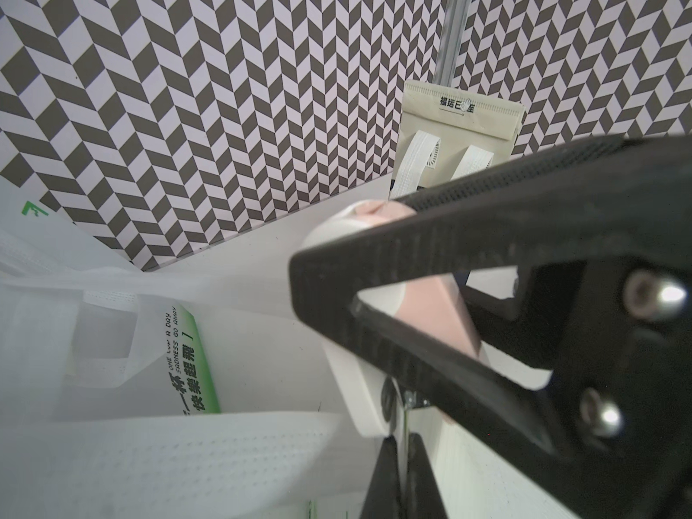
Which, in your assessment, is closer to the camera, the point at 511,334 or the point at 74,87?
the point at 511,334

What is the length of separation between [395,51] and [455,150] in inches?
14.52

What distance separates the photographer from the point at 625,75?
1.380 feet

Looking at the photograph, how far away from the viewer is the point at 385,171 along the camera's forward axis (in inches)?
27.92

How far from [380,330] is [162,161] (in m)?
0.461

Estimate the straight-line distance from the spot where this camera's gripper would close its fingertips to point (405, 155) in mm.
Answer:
257

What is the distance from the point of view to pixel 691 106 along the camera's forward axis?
1.217 feet

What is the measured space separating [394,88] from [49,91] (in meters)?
0.490

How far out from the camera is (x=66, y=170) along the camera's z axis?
386mm

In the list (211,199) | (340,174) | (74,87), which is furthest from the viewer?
(340,174)

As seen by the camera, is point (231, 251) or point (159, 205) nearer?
point (159, 205)

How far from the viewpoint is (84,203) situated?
411 millimetres

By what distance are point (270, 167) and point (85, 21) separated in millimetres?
237

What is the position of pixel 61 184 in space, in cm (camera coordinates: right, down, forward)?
(-31.8, -7.8, 38.9)

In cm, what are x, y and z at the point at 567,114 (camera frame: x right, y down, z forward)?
(41.3, -25.5, 50.3)

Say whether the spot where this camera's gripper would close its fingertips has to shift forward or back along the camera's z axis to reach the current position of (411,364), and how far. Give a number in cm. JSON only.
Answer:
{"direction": "back", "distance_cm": 2.6}

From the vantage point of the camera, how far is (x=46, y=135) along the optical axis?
0.363 m

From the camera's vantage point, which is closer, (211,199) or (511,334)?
(511,334)

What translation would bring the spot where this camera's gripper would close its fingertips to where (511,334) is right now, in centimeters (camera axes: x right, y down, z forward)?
(4.5, -3.1, 0.3)

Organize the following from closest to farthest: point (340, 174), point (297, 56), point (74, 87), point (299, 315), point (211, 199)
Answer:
point (299, 315), point (74, 87), point (297, 56), point (211, 199), point (340, 174)

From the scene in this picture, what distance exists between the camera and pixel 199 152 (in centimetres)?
45.3

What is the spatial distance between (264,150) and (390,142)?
11.67 inches

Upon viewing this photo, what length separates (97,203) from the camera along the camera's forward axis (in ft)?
1.372

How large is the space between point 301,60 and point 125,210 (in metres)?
0.317

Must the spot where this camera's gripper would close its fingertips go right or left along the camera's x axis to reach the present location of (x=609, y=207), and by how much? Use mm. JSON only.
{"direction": "right", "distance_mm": 24}

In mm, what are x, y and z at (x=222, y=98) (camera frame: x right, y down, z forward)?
(-160, -201, 435)

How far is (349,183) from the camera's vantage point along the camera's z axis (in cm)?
65.9
